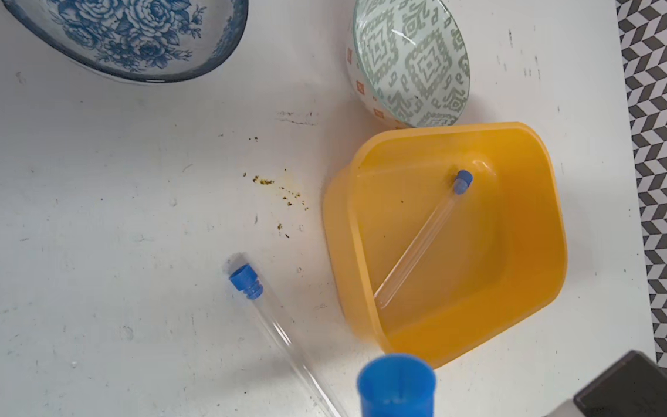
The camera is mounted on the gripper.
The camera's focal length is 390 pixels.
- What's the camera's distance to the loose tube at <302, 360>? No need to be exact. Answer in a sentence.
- I'd say 301 millimeters.
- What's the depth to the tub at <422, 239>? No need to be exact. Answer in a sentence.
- The camera is 375 millimeters from the tub at <422, 239>.
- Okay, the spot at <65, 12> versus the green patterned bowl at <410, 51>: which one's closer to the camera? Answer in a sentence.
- Pretty sure it's the spot at <65, 12>.
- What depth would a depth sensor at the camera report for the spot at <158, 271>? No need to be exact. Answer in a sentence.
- I'd estimate 263 millimeters.
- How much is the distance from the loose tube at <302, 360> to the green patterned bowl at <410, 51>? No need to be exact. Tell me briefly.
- Approximately 274 millimeters.
